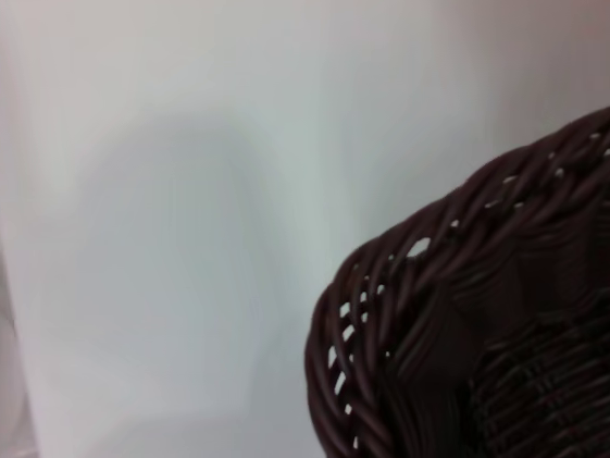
The distance between the lens and the surface at x=113, y=164 is 0.26 meters.
Relative to the camera, the surface at x=327, y=145 sits at a depth of 0.25 meters.
Measured from the camera, the surface at x=138, y=38 is 0.27 meters away.
distance from the surface at x=41, y=347 to the surface at x=113, y=164 is roughly 0.08 meters
